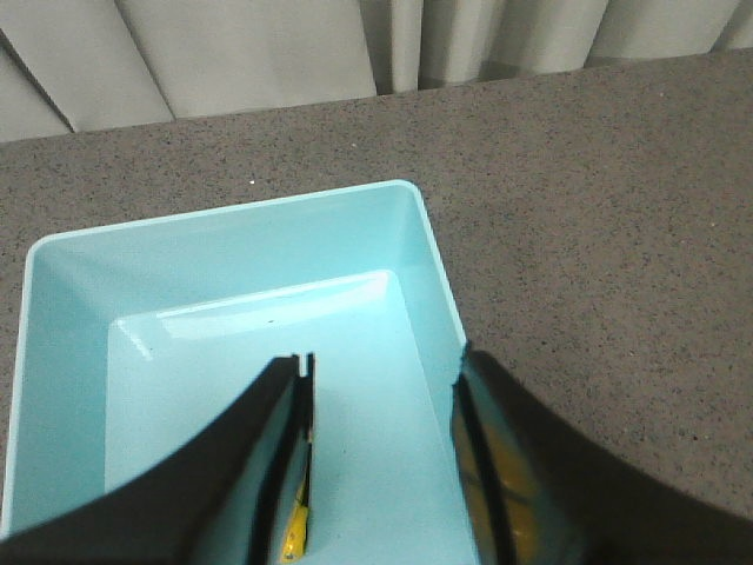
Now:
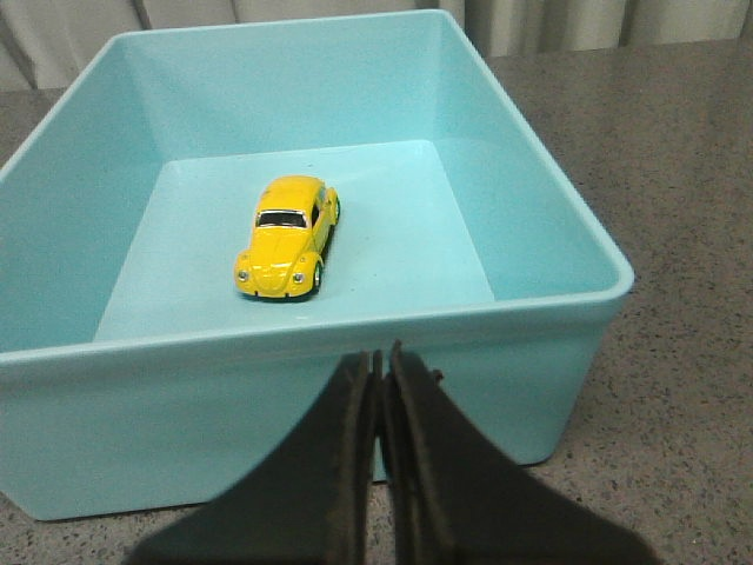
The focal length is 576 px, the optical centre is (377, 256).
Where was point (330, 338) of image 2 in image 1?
out of view
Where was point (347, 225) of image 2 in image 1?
[318, 425]
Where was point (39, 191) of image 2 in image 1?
out of view
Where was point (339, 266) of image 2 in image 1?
[317, 495]
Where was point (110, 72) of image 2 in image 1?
[36, 311]
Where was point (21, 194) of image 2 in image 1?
out of view
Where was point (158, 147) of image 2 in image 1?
[97, 313]
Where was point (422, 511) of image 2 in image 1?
on the gripper
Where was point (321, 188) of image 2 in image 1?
hidden
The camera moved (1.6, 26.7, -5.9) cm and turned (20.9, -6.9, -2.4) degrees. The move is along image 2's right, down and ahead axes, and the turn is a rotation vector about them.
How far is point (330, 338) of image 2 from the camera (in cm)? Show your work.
Same point in image 1: out of view, so can't triangulate
Estimated depth: about 17.5 cm
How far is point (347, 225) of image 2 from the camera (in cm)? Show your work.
Same point in image 1: (318, 425)
Lens distortion: small
Without the rotation = (318, 425) rotated by (-20.9, 6.9, 2.4) degrees = (370, 690)
Parallax in y = 690 - 225 = 465 px
Pixels from centre = 690 - 256 = 434 px
Depth = (focal length * move down - pixels from centre * move ahead) / parallax = (576 * 26.7 - 434 * (-5.9)) / 465 = (15379.2 - (-2560.6)) / 465 = 17939.8 / 465 = 38.6 cm
